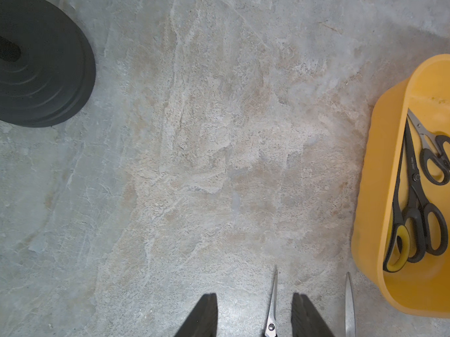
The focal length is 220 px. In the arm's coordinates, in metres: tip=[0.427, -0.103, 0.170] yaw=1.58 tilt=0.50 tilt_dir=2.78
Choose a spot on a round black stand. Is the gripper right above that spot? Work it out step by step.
Round black stand: pixel (31, 86)
Spot straight below the gripper: (231, 222)
Error right in the image ~ -0.174 m
Error up in the image ~ 0.124 m
Image right, in the arm's axes = (cos(yaw), sin(yaw)) = (cos(1.58), sin(1.58)) = (-0.009, 1.000)
Image up, in the arm's axes = (-sin(yaw), cos(yaw)) = (-1.000, -0.009)
Move = error right * image right + error up * image up = -0.174 * (-0.009, 1.000) + 0.124 * (-1.000, -0.009) = (-0.122, -0.175) m
Target = tip + move = (0.427, -0.103) + (-0.122, -0.175) = (0.305, -0.278) m
Length of the move = sqrt((-0.122)**2 + (-0.175)**2) = 0.213 m
Lined up (within 0.02 m)? 0.213 >= 0.02, so no
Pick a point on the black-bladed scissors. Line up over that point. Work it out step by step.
Black-bladed scissors: pixel (440, 161)
Spot straight below the gripper: (231, 222)
Error right in the image ~ 0.264 m
Error up in the image ~ 0.065 m
Image right, in the arm's axes = (cos(yaw), sin(yaw)) = (cos(1.58), sin(1.58)) = (-0.009, 1.000)
Image up, in the arm's axes = (-sin(yaw), cos(yaw)) = (-1.000, -0.009)
Move = error right * image right + error up * image up = 0.264 * (-0.009, 1.000) + 0.065 * (-1.000, -0.009) = (-0.067, 0.263) m
Target = tip + move = (0.427, -0.103) + (-0.067, 0.263) = (0.360, 0.160) m
Length of the move = sqrt((-0.067)**2 + 0.263**2) = 0.271 m
Already lined up (within 0.02 m)? 0.271 >= 0.02, so no
